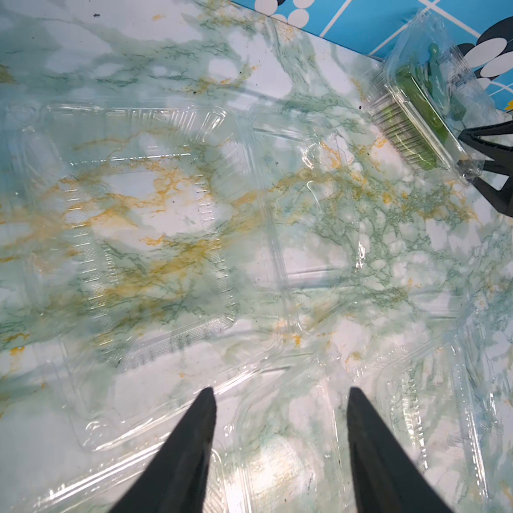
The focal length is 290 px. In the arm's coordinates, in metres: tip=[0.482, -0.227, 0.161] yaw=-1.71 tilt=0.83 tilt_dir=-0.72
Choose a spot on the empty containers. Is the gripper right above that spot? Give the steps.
Empty containers: pixel (137, 231)
Going straight down, the gripper lands at: (175, 350)
Offset right in the picture ≈ -0.034 m
Offset up in the picture ≈ 0.081 m
Picture right, in the arm's axes = (cos(yaw), sin(yaw)) = (cos(-1.71), sin(-1.71)) = (-0.139, -0.990)
Picture up, in the arm's axes = (-sin(yaw), cos(yaw)) = (0.990, -0.139)
Move = offset right * picture right + offset up * picture up = -0.034 * (-0.139, -0.990) + 0.081 * (0.990, -0.139) = (0.085, 0.022) m
Goal = tip + move = (0.482, -0.227) + (0.085, 0.022) = (0.567, -0.205) m
Length of the move = sqrt(0.085^2 + 0.022^2) = 0.088 m
Lined up (within 0.02 m)? 0.088 >= 0.02, so no
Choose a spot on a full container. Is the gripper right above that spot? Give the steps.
Full container: pixel (424, 79)
Going straight down, the gripper lands at: (175, 350)
Offset right in the picture ≈ 0.269 m
Offset up in the picture ≈ 0.287 m
Picture right, in the arm's axes = (cos(yaw), sin(yaw)) = (cos(-1.71), sin(-1.71)) = (-0.139, -0.990)
Picture up, in the arm's axes = (-sin(yaw), cos(yaw)) = (0.990, -0.139)
Move = offset right * picture right + offset up * picture up = 0.269 * (-0.139, -0.990) + 0.287 * (0.990, -0.139) = (0.247, -0.306) m
Goal = tip + move = (0.482, -0.227) + (0.247, -0.306) = (0.729, -0.533) m
Length of the move = sqrt(0.247^2 + (-0.306)^2) = 0.393 m
Lined up (within 0.02 m)? 0.393 >= 0.02, so no
